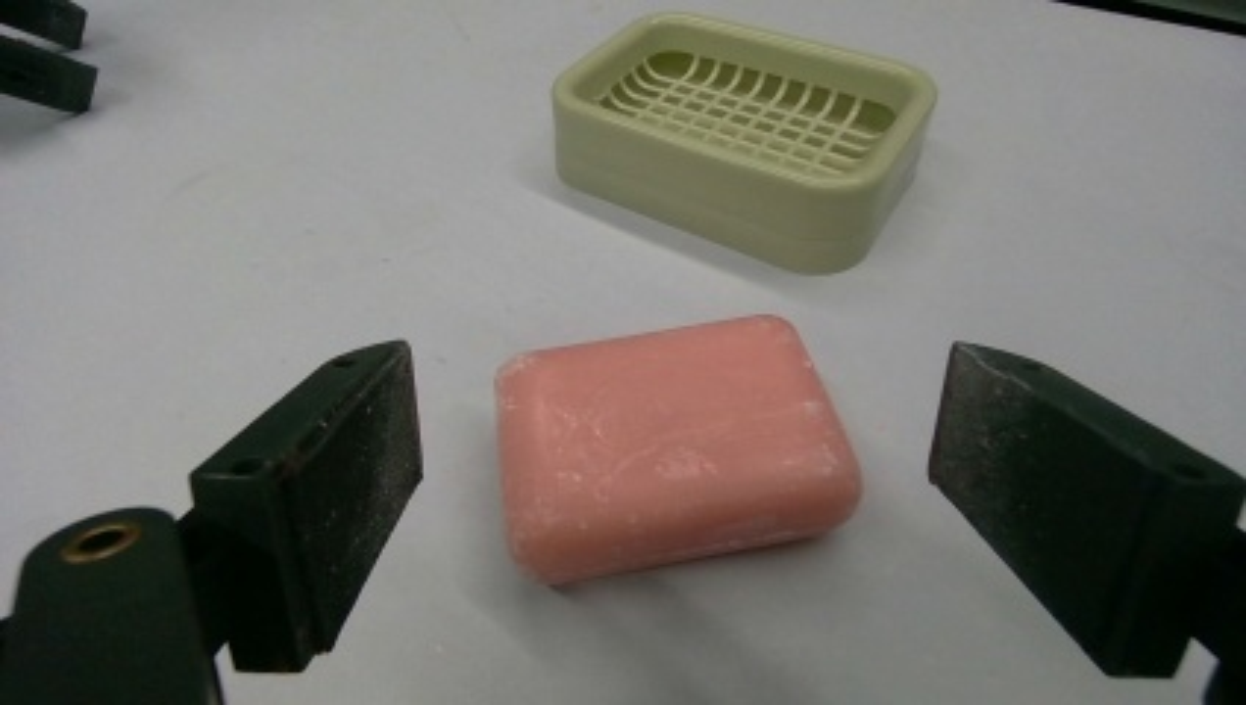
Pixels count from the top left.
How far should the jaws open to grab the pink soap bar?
Roughly 53 mm
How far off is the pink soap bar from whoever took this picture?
Roughly 137 mm
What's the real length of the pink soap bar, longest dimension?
Roughly 75 mm
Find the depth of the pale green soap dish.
Roughly 232 mm
